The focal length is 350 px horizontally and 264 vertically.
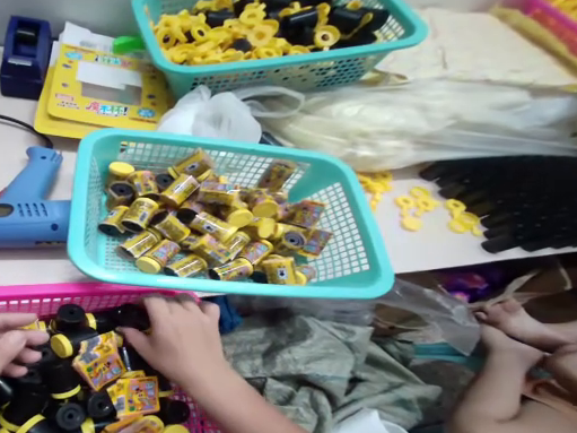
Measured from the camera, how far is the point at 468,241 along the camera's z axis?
752mm

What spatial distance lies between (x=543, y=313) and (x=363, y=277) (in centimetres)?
112.1

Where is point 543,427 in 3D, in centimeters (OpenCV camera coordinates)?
(34.3, 40.7, 65.2)

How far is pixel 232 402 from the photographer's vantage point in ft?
0.948

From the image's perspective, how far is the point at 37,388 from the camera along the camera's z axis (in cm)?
25.4

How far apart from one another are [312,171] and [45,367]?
0.476 metres

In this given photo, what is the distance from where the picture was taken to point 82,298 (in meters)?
0.316

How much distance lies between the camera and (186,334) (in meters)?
0.311

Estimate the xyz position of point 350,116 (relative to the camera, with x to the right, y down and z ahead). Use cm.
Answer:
(6.9, -18.0, 64.6)

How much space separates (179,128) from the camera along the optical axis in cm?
49.7

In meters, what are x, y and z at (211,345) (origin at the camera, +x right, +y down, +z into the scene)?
(-0.062, 0.158, 0.323)

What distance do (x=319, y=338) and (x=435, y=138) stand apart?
443 millimetres

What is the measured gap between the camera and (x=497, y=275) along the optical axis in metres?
0.962

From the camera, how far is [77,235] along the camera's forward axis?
299 mm

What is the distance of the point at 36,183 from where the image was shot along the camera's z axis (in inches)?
14.53

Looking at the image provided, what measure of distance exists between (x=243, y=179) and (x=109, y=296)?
30.0 cm
